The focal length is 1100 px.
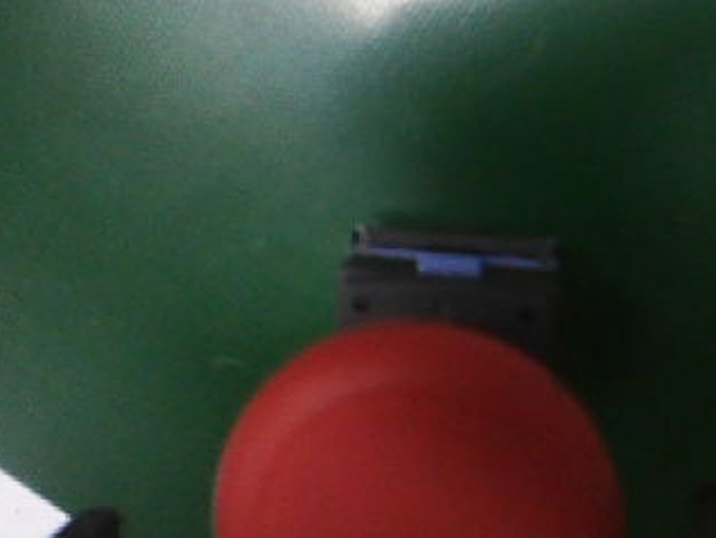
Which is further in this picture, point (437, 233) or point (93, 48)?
point (93, 48)

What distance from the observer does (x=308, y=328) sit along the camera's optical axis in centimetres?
18.2

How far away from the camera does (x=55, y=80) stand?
0.585ft

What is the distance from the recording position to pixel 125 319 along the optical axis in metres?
0.184

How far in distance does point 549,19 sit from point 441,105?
21mm

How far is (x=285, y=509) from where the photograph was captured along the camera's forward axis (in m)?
0.105

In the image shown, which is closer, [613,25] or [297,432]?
[297,432]

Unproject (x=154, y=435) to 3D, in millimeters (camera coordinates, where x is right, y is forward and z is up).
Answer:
(-34, 190, -28)

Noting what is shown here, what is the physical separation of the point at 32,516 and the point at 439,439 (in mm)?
197

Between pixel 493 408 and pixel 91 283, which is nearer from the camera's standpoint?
pixel 493 408

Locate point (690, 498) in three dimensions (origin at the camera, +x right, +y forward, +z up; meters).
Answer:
(0.055, 0.179, -0.038)

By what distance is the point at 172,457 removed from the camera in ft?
0.627

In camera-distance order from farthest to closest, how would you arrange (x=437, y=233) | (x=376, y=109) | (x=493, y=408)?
(x=376, y=109), (x=437, y=233), (x=493, y=408)

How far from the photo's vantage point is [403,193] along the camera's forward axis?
176mm

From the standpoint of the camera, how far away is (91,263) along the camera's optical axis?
183mm

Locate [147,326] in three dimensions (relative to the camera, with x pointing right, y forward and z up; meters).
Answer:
(-0.035, 0.184, -0.010)

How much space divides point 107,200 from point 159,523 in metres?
0.057

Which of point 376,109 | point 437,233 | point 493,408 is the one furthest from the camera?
point 376,109

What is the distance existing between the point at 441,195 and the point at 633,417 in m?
0.048

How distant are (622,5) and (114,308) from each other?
9.4cm

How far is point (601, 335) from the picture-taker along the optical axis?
0.579 ft

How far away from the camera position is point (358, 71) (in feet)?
0.569

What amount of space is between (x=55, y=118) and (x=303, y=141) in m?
0.040
